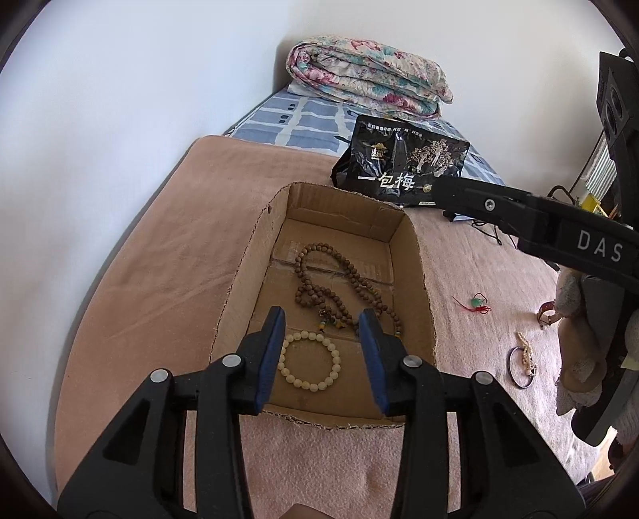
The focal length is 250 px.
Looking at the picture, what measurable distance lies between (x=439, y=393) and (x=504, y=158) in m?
2.11

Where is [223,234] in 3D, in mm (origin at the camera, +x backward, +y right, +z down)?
(-305, -127, -23)

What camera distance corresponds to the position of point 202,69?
34.9 centimetres

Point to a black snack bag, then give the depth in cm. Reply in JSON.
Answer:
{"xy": [403, 168], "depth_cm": 37.8}

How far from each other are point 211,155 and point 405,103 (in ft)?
2.92

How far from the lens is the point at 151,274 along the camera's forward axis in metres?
0.24

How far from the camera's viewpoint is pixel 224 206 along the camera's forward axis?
1.116ft

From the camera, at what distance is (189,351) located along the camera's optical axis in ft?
0.66

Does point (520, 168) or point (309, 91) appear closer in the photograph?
point (309, 91)

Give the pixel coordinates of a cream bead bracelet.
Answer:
[310,360]

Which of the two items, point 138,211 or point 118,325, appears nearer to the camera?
point 118,325

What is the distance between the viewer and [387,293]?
0.951 ft

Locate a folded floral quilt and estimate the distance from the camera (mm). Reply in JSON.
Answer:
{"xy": [366, 79], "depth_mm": 838}

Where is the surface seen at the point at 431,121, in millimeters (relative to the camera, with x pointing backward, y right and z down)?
(-1117, 604, -711)

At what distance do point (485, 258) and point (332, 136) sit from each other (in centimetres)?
47.9

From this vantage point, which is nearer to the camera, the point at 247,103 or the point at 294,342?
the point at 294,342

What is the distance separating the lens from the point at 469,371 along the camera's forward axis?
0.24 m

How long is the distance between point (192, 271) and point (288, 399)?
0.578 ft

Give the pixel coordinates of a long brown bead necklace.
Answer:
(331, 280)

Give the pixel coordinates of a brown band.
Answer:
(545, 313)

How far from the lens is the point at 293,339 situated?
223 mm

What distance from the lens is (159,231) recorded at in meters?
0.28

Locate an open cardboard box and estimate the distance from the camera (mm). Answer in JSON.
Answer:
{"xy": [421, 280], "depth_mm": 242}
